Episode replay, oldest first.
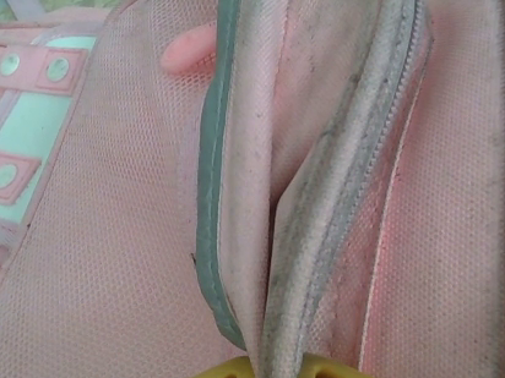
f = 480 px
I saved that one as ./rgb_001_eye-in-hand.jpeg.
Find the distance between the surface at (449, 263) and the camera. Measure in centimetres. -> Approximately 9.1 centimeters
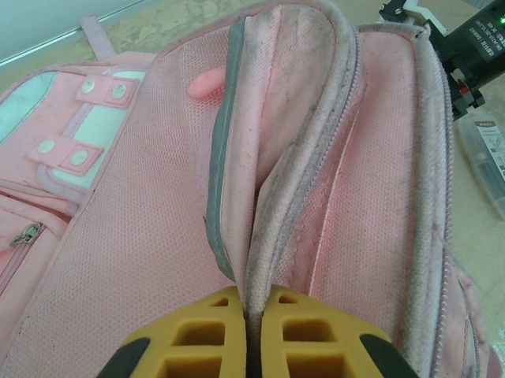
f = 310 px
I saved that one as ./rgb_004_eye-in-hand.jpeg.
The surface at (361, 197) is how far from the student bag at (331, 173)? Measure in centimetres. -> Approximately 1.2 centimeters
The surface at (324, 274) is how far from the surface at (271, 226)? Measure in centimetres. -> Approximately 2.5 centimeters
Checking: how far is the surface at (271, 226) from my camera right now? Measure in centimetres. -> Approximately 8.2 centimeters
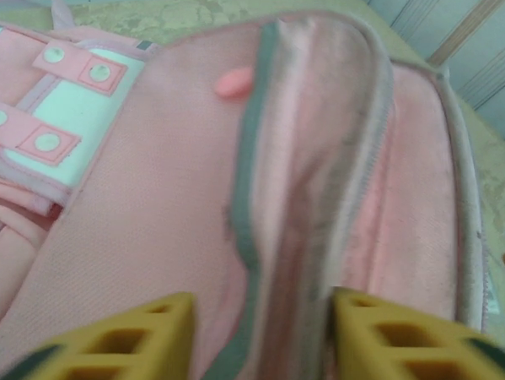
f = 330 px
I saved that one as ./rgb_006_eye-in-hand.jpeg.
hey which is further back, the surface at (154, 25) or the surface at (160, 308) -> The surface at (154, 25)
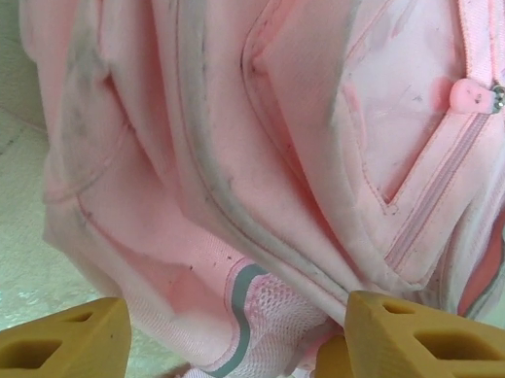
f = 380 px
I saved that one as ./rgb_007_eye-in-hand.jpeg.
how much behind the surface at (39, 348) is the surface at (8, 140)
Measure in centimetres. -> Approximately 5.7 centimeters
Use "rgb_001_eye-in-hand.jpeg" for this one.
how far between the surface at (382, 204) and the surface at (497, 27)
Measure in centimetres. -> Approximately 5.1 centimeters
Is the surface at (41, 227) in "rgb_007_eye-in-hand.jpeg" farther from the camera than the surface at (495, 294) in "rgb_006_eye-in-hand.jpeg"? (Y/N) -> N
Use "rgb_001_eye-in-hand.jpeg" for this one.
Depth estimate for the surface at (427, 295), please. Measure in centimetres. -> Approximately 9.0 centimeters
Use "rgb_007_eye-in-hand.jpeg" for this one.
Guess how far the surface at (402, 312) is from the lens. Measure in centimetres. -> Approximately 8.2 centimeters
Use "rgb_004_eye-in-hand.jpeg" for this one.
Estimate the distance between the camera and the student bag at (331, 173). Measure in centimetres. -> Approximately 10.1 centimeters
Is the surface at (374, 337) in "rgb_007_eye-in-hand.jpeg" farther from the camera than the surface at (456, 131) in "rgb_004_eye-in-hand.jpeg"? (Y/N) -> N
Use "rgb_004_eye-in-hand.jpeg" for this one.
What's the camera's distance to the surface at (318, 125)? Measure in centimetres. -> Approximately 9.1 centimeters
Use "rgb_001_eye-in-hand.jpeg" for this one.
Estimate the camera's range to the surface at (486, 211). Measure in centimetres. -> Approximately 9.2 centimeters
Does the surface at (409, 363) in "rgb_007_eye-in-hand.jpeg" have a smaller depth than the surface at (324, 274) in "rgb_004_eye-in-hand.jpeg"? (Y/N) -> Y
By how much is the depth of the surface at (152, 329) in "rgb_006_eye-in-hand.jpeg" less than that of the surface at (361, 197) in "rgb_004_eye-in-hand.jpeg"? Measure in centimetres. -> 2.5 centimeters
